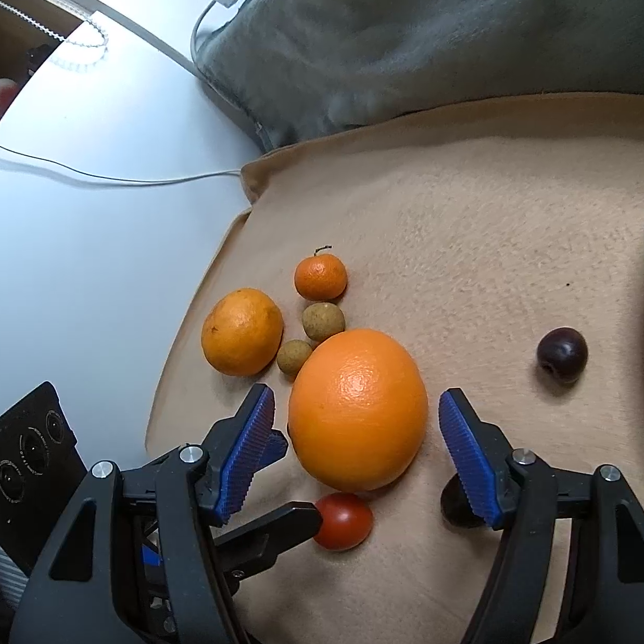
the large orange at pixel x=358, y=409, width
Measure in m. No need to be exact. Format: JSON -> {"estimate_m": 0.06}
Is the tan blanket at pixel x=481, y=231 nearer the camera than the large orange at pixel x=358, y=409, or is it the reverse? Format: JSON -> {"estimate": "large orange"}
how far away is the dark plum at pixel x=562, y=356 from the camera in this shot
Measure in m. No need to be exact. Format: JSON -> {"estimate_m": 0.11}
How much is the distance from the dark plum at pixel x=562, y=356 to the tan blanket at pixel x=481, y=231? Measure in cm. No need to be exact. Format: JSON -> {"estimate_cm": 9}
